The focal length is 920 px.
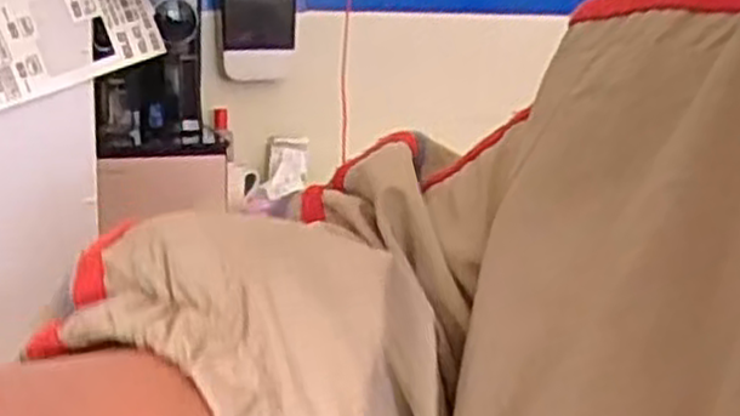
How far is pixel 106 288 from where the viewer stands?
235 millimetres

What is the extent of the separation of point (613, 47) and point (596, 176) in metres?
0.04

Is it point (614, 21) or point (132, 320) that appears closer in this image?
point (132, 320)

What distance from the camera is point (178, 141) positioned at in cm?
184.0

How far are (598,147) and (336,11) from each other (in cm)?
193.2

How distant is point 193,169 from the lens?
1.82 metres

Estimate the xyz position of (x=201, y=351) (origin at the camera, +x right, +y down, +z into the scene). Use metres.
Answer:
(-0.038, 0.032, 0.205)

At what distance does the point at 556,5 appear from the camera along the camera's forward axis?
286.8 centimetres

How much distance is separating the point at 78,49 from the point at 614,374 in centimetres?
25.3

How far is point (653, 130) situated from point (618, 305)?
2.02 inches

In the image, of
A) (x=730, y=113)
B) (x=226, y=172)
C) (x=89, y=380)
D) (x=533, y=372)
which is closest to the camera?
(x=89, y=380)

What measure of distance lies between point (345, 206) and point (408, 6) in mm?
2015

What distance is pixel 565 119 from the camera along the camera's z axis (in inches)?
11.11

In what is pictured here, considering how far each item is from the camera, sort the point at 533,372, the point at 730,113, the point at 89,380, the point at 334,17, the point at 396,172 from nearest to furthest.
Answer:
the point at 89,380, the point at 730,113, the point at 533,372, the point at 396,172, the point at 334,17

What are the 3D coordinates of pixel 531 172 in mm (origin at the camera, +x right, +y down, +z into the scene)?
(50, -11, 286)

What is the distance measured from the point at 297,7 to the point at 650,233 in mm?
1903

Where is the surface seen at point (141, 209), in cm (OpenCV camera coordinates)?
(-43.2, 0.2, 172.6)

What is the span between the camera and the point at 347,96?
2080mm

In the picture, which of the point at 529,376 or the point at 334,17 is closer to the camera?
the point at 529,376

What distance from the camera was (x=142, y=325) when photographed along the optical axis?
20.7 centimetres

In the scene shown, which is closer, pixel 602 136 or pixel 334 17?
pixel 602 136

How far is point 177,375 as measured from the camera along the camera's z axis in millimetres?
201

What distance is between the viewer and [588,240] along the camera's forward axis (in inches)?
10.53
